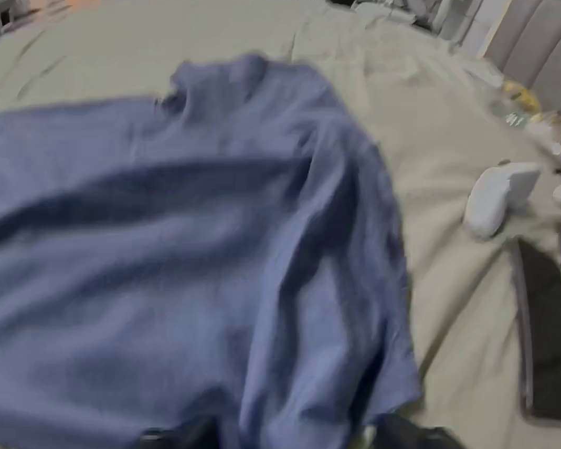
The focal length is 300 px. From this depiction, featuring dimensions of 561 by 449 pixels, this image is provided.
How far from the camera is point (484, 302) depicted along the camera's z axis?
0.584ft

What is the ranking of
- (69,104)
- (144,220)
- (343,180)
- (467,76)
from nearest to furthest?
1. (144,220)
2. (343,180)
3. (69,104)
4. (467,76)

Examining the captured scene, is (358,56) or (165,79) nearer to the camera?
(165,79)

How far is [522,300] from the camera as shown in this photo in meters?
0.180

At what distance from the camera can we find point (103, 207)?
0.615ft

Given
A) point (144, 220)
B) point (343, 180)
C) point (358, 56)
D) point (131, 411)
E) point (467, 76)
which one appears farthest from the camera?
point (467, 76)

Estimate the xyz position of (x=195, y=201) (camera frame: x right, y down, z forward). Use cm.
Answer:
(-5.8, -1.7, 20.0)

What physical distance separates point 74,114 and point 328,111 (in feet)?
0.863

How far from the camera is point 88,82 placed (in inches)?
12.13

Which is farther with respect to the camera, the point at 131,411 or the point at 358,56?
the point at 358,56

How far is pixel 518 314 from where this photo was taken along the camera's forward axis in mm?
176

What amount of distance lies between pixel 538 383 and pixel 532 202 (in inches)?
9.27

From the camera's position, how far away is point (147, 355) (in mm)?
131

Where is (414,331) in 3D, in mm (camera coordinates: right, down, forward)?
(81, 62, 159)

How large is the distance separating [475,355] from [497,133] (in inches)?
14.99

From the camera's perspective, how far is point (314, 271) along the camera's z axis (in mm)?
171

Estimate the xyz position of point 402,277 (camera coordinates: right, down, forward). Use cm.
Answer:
(8.0, 3.2, 18.1)

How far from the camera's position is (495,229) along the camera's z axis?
0.220 meters

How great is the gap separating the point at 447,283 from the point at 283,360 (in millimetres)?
129

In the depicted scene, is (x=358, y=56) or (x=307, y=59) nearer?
(x=307, y=59)

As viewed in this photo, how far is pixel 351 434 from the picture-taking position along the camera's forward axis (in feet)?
0.404

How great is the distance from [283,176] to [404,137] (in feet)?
0.524

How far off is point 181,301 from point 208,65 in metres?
0.304
